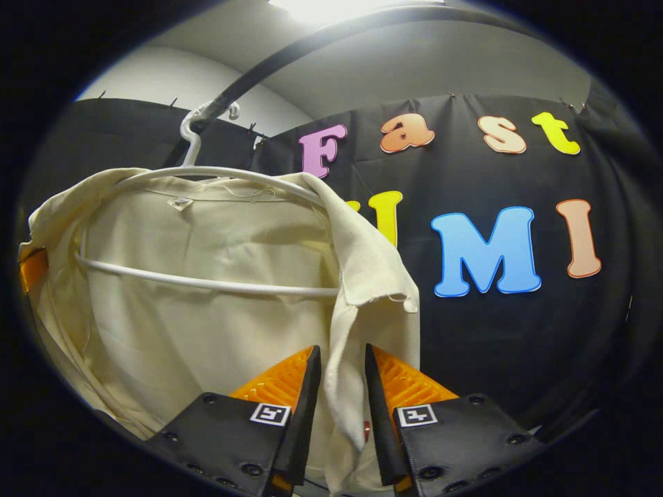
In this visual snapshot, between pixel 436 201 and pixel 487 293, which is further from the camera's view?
pixel 436 201

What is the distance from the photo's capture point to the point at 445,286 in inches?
23.98

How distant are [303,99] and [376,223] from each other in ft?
7.344

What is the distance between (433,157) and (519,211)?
1.232 feet

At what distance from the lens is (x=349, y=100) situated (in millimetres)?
1940

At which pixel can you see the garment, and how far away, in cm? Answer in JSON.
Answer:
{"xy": [192, 331], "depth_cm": 14.2}

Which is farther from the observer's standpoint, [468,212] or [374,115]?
[374,115]

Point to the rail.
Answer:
[289,52]

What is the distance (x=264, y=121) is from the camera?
1811 mm

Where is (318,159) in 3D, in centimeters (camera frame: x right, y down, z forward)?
(-6.7, -46.7, 95.2)

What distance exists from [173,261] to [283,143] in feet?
3.847

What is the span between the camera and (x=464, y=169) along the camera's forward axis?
2.018 feet

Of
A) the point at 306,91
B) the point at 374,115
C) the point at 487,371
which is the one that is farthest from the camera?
the point at 306,91

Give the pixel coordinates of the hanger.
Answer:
[192,138]

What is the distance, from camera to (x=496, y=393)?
16.77 inches

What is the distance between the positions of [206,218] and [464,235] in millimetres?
676

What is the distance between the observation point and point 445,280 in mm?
614

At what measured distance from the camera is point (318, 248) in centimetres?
16.7

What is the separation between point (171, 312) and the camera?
139 millimetres

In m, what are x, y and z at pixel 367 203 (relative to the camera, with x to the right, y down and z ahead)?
(0.130, -0.191, 0.797)
